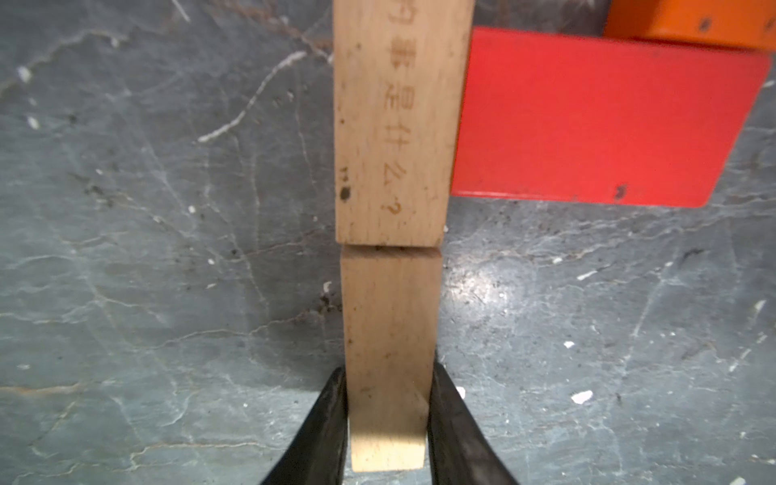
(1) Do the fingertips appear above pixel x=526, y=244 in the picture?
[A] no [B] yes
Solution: A
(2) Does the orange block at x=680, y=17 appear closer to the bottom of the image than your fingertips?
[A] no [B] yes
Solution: A
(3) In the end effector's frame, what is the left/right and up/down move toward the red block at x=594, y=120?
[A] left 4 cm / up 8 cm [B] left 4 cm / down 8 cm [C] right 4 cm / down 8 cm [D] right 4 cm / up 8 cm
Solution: D
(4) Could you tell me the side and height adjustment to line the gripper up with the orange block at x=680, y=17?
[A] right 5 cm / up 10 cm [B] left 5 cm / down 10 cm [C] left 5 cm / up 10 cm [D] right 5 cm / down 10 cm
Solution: A
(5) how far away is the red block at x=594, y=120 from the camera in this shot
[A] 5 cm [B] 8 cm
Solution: A
